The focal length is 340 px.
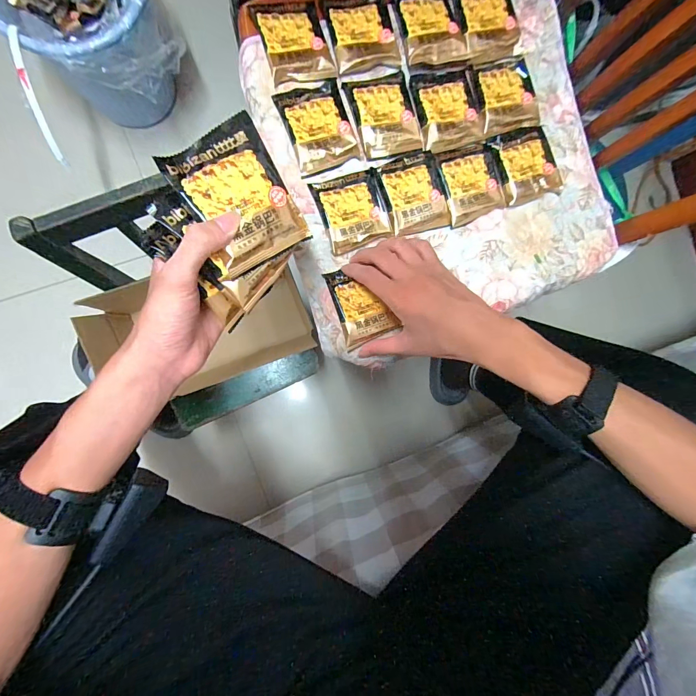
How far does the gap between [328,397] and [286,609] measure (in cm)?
51.6

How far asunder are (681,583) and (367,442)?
64.8cm

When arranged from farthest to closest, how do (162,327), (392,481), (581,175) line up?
1. (392,481)
2. (581,175)
3. (162,327)

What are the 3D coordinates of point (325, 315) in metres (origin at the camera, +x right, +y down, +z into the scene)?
(-0.027, -0.039, 0.406)

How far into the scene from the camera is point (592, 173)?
0.46 metres

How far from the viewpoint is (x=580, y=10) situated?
0.53m

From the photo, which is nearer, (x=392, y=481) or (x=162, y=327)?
(x=162, y=327)

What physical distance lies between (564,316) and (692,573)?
4.182 feet

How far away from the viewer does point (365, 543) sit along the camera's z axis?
52.5 centimetres

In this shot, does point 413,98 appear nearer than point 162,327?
No

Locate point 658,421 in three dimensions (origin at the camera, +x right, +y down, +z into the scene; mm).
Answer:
(258, 62, 286)

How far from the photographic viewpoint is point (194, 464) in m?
0.81

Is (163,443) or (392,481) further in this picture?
(163,443)

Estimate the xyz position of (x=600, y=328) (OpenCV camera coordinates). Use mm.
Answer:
(949, -72, 1291)

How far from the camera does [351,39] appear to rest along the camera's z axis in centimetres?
39.6

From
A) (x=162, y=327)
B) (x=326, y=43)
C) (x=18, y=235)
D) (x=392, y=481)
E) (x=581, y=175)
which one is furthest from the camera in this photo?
(x=392, y=481)

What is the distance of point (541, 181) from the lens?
1.415 ft

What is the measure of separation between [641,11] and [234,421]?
93.3 cm

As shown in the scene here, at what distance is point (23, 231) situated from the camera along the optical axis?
352 millimetres

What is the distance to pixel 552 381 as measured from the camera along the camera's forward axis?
30.8 cm

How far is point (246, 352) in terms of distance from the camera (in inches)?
23.25

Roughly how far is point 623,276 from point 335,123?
1259 mm

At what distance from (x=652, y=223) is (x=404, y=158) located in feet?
1.04
